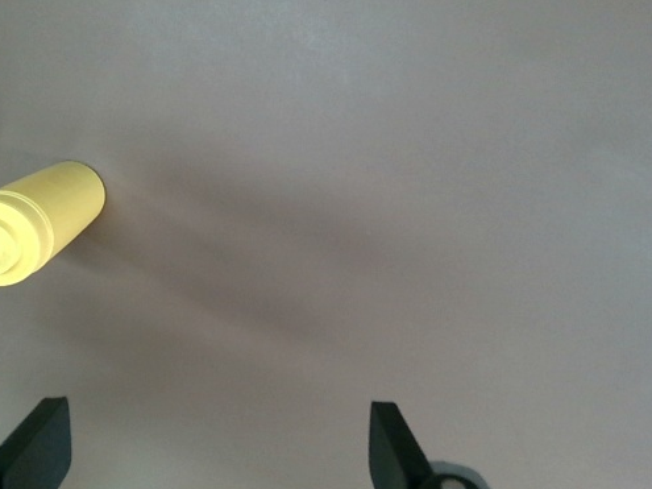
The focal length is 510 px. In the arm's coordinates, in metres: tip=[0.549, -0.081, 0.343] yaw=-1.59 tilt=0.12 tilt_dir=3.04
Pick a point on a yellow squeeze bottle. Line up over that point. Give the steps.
Yellow squeeze bottle: pixel (11, 231)
Where the gripper would land: (247, 203)
Gap right in the picture ≈ -0.153 m
Gap up in the picture ≈ 0.016 m, after correcting for the viewing angle (in raw pixels, the point is below the landing spot)
Picture right, in the arm's axes = (cos(yaw), sin(yaw)) = (cos(-1.59), sin(-1.59)) = (-0.019, -1.000)
Picture up, in the arm's axes = (-sin(yaw), cos(yaw)) = (1.000, -0.019)
Move = gap right × picture right + gap up × picture up = -0.153 × (-0.019, -1.000) + 0.016 × (1.000, -0.019) = (0.019, 0.153) m
New position = tip + move = (0.549, -0.081) + (0.019, 0.153) = (0.568, 0.072) m
Length of the move = √(0.019² + 0.153²) = 0.154 m
Lined up before moving (within 0.02 m)? 0.154 ≥ 0.02, so no
